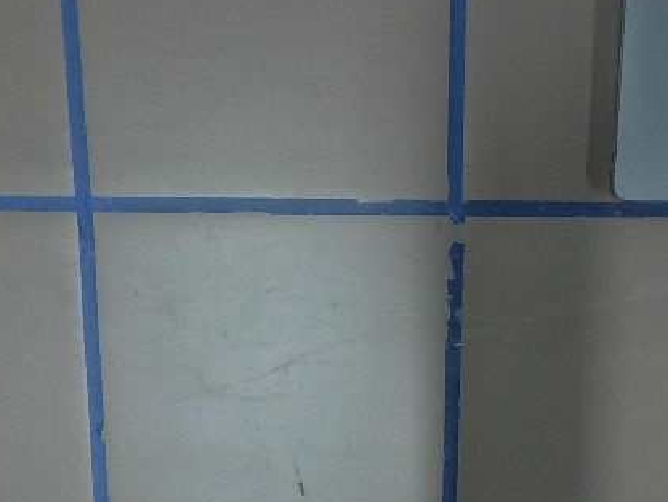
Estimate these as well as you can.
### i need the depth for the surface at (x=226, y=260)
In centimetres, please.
48.9 centimetres

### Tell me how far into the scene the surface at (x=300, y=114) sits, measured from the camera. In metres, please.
0.470 metres

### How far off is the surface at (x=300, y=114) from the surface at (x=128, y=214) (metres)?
0.128 metres

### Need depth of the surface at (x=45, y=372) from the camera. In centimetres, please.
51.2 centimetres

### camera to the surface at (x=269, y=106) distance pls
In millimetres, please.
471 millimetres

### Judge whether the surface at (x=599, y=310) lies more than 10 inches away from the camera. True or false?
true

